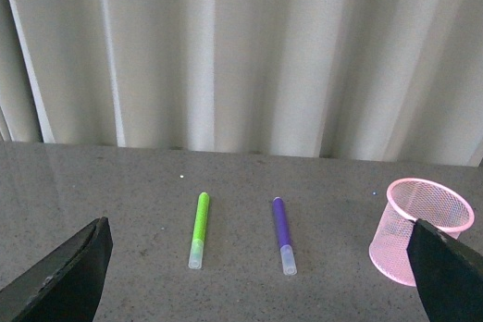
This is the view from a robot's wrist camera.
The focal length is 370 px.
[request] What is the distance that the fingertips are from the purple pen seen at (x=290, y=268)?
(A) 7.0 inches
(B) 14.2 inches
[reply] B
